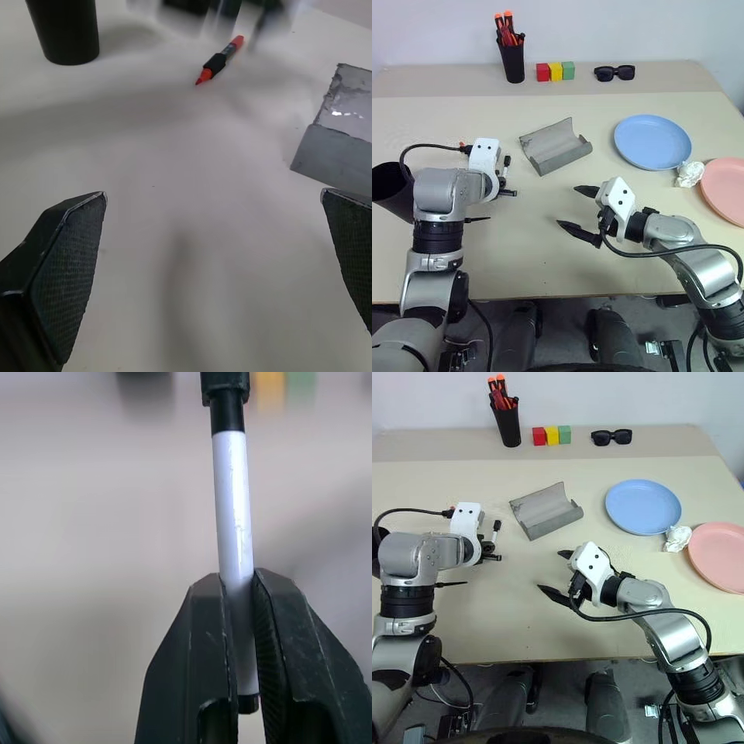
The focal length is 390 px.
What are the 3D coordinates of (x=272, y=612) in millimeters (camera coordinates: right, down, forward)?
(17, 10, 73)

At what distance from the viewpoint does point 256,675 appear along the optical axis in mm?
88

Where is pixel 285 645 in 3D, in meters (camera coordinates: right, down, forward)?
(0.017, 0.015, 0.066)

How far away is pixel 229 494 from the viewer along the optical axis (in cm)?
9.6

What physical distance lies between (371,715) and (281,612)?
0.023 metres

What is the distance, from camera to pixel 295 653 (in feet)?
0.211

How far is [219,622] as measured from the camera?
7.2 centimetres

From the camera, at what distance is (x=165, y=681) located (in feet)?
0.208

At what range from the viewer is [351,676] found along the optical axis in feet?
0.199

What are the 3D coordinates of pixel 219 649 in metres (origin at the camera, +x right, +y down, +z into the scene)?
(0.006, 0.016, 0.066)

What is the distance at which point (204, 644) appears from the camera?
2.64 inches

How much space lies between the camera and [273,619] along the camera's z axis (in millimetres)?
72

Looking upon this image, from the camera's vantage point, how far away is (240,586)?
0.093 m
